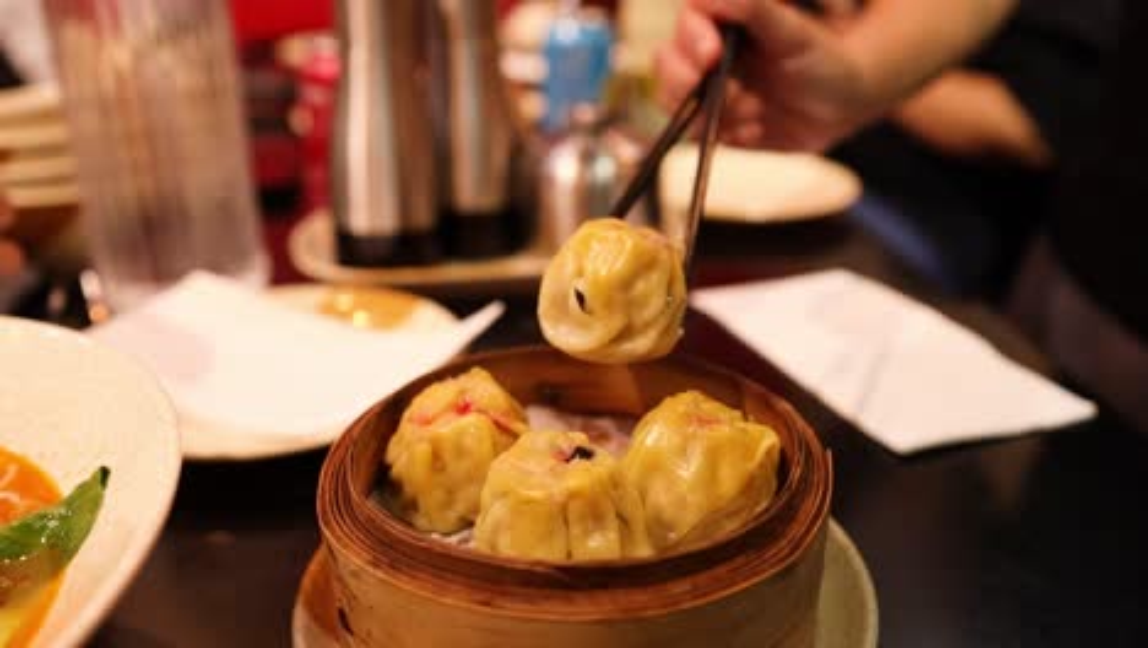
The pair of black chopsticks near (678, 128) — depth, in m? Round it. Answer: 0.55 m
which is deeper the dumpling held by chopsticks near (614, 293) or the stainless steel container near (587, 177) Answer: the stainless steel container
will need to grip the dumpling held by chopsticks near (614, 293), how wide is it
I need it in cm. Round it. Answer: 4 cm
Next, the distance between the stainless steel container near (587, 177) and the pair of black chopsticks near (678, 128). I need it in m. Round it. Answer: 0.22 m
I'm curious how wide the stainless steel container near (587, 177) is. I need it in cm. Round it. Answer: 7 cm
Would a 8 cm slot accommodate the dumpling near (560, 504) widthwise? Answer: yes
